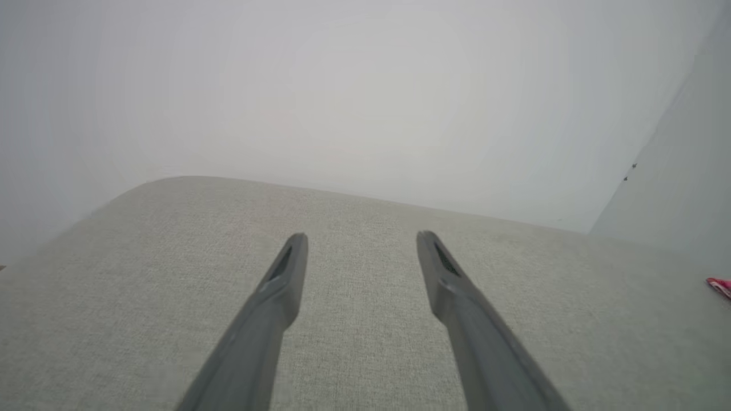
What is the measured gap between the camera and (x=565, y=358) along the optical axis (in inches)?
9.89

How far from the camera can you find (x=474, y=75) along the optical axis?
579 mm

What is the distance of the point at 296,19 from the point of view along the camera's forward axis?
51.1 centimetres

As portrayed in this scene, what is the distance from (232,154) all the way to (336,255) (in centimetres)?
44.2

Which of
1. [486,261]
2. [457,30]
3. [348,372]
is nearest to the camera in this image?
[348,372]

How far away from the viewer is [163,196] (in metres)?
0.419

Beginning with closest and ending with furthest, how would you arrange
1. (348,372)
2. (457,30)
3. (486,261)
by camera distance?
1. (348,372)
2. (486,261)
3. (457,30)

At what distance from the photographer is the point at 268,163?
0.655 meters

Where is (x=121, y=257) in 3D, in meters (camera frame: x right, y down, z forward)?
(-0.258, 0.066, 0.290)

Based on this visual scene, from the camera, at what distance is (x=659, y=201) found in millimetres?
739

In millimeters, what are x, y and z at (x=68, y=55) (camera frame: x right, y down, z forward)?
(-575, -272, 514)

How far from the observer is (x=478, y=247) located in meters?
0.390

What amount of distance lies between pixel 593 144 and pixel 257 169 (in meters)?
0.800

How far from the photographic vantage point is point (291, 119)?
2.012ft

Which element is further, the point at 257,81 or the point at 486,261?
the point at 257,81

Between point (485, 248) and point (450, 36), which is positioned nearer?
point (485, 248)

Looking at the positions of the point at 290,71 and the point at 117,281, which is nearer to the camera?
the point at 117,281

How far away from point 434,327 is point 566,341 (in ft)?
0.438

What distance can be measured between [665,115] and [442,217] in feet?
2.110

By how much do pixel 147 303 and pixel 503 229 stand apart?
1.547 ft

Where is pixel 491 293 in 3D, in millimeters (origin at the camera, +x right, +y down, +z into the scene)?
(140, 107, 309)

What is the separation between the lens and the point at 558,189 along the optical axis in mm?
715

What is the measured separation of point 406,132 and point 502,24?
27.2cm
